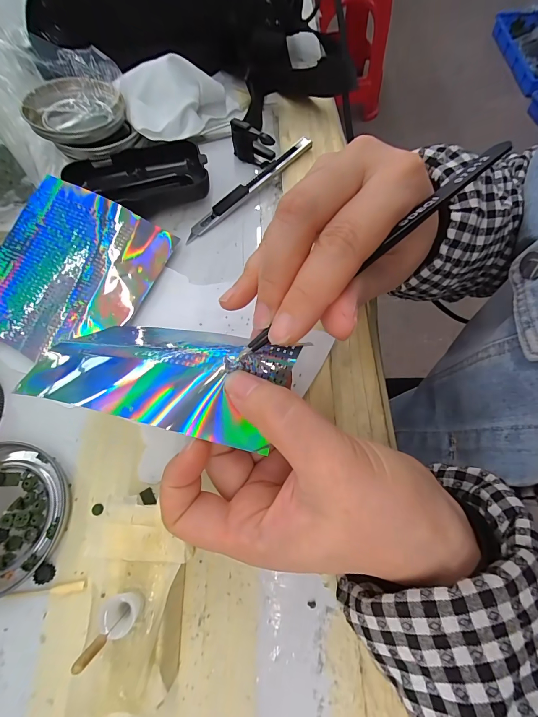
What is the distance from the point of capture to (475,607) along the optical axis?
11.3 centimetres

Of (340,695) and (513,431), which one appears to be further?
(513,431)

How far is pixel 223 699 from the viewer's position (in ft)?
0.522

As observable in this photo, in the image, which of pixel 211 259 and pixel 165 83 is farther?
pixel 165 83

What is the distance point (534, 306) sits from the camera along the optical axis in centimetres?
19.2

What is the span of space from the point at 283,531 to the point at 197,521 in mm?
38

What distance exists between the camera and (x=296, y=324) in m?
0.125

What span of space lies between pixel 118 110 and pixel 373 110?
1.668m

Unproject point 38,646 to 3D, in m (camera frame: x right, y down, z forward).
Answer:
(-0.116, 0.146, 0.167)

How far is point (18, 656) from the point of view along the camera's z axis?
0.544ft

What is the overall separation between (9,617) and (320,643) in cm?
16.2

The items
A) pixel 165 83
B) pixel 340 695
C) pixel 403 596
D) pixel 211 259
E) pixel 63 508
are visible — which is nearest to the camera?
pixel 403 596

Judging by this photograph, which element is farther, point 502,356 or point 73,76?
point 73,76

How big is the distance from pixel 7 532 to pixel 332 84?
39.5cm

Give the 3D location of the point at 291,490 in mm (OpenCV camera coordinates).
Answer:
(9, 53, 133)

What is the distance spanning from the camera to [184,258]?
0.834 feet

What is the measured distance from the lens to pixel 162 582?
0.150m

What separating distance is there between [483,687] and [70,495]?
0.207m

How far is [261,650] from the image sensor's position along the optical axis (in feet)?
0.547

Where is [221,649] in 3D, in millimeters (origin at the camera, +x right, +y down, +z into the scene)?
(-24, 146, 166)

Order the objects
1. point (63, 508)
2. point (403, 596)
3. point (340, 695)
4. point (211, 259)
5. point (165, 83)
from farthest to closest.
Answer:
1. point (165, 83)
2. point (211, 259)
3. point (63, 508)
4. point (340, 695)
5. point (403, 596)

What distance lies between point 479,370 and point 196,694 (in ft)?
0.801

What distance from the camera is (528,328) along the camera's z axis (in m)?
0.191
